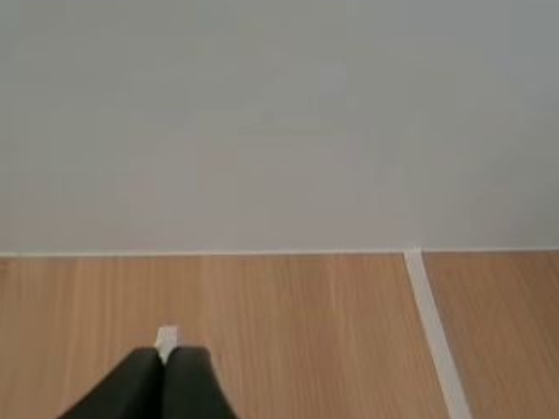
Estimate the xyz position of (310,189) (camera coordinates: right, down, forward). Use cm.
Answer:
(1.8, -1.3, 40.8)

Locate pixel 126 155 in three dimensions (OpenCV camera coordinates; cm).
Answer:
(-8.8, -3.1, 37.5)

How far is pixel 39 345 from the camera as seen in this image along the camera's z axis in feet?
1.27

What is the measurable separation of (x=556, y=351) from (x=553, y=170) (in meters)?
0.11

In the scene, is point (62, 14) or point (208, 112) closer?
point (62, 14)

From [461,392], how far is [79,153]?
25.8cm

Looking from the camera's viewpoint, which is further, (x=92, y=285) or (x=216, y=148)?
(x=92, y=285)

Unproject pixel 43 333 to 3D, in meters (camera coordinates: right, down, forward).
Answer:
(-0.143, 0.075, 0.392)

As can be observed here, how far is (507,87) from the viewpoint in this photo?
1.177ft

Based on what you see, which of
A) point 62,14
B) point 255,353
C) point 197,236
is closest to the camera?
point 62,14

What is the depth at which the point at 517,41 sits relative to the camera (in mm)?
337

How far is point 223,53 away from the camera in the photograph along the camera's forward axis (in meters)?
0.33

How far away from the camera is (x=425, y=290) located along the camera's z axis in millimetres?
435

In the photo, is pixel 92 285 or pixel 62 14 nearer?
pixel 62 14

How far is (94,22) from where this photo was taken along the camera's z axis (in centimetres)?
30.8

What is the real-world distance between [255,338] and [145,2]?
206 millimetres

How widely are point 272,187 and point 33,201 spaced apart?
148 mm

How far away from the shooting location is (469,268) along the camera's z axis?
1.484ft

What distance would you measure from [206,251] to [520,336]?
0.677ft

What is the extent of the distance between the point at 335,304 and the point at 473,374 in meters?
0.09

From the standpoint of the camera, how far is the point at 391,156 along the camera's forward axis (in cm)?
39.2

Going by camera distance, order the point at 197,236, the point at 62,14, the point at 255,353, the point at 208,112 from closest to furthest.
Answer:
the point at 62,14
the point at 208,112
the point at 255,353
the point at 197,236

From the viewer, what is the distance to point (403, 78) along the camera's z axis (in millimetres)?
349
